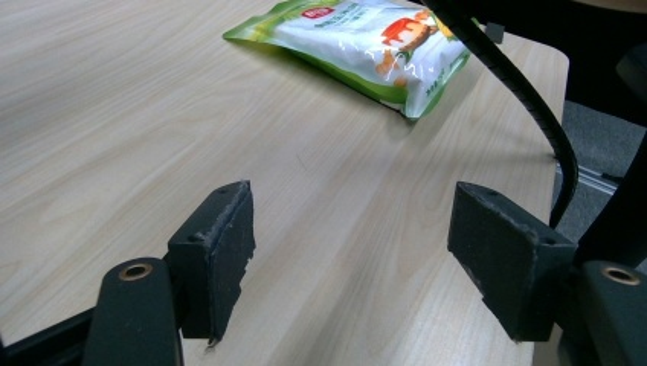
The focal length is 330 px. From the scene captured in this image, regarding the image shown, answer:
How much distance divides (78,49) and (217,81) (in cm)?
12.9

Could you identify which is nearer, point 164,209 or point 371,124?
point 164,209

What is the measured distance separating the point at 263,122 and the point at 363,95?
89mm

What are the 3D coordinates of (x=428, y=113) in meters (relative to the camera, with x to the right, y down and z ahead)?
(0.077, -0.052, 0.245)

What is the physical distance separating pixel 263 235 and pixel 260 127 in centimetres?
9.1

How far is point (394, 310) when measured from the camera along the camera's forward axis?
16.6cm

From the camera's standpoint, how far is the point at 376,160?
0.231m

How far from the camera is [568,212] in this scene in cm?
105.6

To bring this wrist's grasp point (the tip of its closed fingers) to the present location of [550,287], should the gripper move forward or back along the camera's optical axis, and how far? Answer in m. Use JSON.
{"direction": "back", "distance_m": 0.043}

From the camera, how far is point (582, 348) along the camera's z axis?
2.42 inches

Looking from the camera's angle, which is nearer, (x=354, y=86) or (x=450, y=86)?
(x=354, y=86)

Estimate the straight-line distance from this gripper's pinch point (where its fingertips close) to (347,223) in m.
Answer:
0.084

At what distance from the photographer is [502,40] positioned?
0.368 meters

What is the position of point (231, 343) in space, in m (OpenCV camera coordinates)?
(-0.042, 0.073, 0.149)

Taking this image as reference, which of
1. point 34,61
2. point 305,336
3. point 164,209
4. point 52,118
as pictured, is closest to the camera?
point 305,336

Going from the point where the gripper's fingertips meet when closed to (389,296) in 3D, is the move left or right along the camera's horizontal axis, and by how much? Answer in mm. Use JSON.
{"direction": "right", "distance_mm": 24}

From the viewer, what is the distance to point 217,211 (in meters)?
0.082

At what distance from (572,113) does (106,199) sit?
1.723 metres

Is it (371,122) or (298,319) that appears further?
(371,122)

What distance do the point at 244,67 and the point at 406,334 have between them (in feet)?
0.790

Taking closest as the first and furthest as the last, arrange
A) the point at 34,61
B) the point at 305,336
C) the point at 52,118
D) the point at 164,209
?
the point at 305,336 < the point at 164,209 < the point at 52,118 < the point at 34,61

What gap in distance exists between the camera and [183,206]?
7.59 inches

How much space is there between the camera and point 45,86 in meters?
0.249

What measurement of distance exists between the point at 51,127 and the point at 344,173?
0.201 metres

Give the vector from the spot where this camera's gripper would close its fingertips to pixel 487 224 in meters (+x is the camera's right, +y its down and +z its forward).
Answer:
(0.032, 0.003, -0.029)

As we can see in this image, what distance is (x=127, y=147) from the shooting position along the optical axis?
0.218m

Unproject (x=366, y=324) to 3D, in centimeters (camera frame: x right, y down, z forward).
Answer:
(2.1, 6.8, 16.0)
